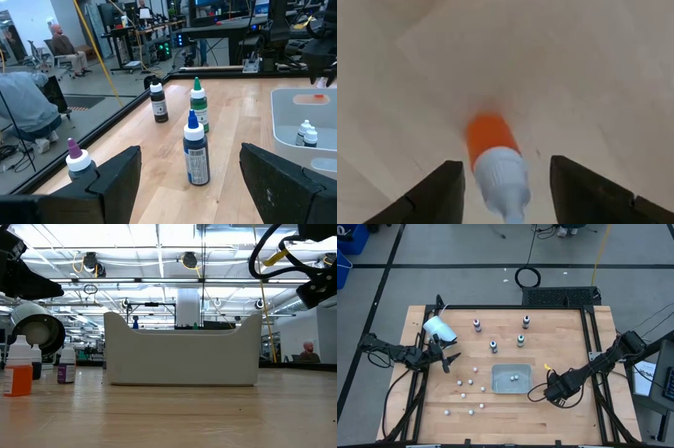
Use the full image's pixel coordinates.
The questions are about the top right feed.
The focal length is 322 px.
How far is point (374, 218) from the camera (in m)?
0.063
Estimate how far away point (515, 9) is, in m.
0.110
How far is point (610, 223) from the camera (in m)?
0.068
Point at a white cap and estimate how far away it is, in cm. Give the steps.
Location: (502, 177)
Endpoints: (481, 189), (527, 183)
Size in pixels = sqrt((527 - 481)**2 + (189 - 183)**2) = 46 px
Real size ~ 1.5 cm
Distance from the camera = focal length * real size / size in pixels = 322 * 1.5 / 46 = 10.5 cm
